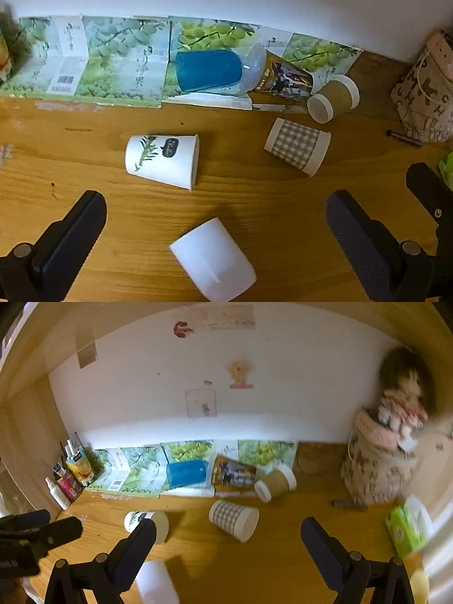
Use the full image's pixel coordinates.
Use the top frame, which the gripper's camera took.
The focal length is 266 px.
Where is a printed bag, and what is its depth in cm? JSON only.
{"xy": [442, 96], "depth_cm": 37.9}
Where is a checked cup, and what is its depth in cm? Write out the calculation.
Pixel: (298, 146)
Endpoints: (289, 165), (303, 125)
Size in the image = √((303 − 289)² + (165 − 125)²) = 42 px
Real size ≈ 5.9 cm
Depth = focal length × real size ÷ size in the image = 266 × 5.9 ÷ 42 = 37.4 cm
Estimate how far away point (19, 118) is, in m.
0.356
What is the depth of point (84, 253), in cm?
8.4
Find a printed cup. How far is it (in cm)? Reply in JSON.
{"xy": [287, 79], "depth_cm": 41.9}
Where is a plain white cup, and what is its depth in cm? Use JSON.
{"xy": [213, 260], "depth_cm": 24.9}
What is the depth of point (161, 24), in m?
0.406
